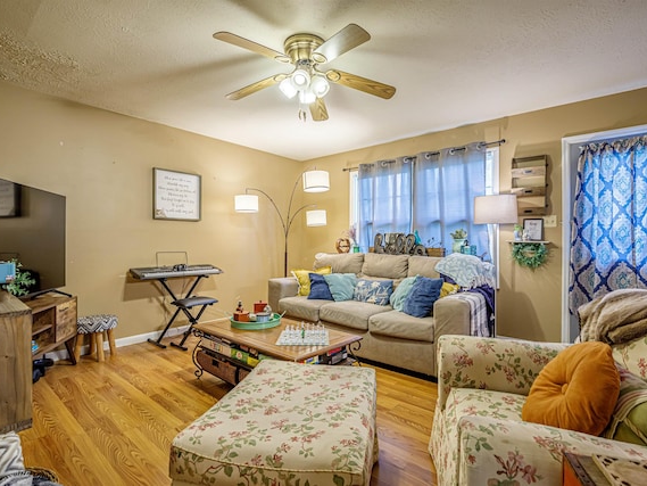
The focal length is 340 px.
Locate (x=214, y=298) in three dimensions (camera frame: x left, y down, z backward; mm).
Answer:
(1281, 656, -4065)

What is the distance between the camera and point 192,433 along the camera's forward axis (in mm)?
1177

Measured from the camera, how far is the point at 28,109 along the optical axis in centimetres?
304

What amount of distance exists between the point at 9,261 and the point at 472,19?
341cm

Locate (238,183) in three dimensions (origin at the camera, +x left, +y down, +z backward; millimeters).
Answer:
(1141, -795, -4633)

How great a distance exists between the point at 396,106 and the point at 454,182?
3.61 feet

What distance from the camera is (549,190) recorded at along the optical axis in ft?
10.7

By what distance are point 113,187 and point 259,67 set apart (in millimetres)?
2059

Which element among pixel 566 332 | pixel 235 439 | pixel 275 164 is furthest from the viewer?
pixel 275 164

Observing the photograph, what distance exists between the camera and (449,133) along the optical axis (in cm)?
389

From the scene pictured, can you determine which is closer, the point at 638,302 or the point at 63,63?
the point at 638,302

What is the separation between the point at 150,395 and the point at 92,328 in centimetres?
105

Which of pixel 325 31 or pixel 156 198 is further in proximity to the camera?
pixel 156 198

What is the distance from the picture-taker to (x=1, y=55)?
2.47m

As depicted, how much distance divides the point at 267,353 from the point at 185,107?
2573mm

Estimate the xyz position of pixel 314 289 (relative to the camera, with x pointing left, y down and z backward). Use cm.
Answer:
(9, 51, -372)

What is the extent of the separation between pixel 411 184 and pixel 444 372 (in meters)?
2.91

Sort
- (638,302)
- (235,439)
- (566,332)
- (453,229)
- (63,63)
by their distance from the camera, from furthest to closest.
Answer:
(453,229)
(566,332)
(63,63)
(638,302)
(235,439)

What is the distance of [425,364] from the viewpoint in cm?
267

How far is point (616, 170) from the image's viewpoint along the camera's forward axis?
293cm

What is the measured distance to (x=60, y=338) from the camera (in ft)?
9.04

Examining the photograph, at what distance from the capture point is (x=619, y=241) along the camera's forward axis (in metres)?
2.92

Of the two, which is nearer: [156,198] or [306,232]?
[156,198]
